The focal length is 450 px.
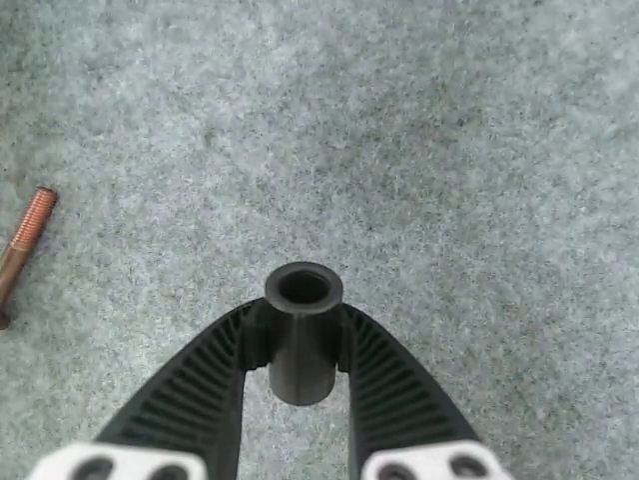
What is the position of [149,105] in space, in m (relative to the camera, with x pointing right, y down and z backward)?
(-0.082, -0.062, -0.207)

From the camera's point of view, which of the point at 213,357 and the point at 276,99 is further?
the point at 276,99

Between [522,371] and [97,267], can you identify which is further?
[97,267]

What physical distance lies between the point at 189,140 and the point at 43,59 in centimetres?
8.3

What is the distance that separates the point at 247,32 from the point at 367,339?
0.152 meters

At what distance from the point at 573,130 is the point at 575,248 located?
0.048 m

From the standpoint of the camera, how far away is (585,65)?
7.14 inches

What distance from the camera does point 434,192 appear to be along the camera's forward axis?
0.190 metres

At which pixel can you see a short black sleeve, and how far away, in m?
[302, 356], 0.118 m

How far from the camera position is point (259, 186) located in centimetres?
20.0

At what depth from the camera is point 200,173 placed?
20.4cm

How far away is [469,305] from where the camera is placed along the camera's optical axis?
0.620 ft

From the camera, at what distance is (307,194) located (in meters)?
0.198

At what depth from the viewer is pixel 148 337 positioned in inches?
8.24

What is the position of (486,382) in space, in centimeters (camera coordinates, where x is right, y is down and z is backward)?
(6.6, 5.9, -18.9)

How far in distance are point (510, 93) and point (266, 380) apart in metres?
0.161

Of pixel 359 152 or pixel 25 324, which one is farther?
pixel 25 324

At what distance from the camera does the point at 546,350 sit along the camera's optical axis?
0.185m
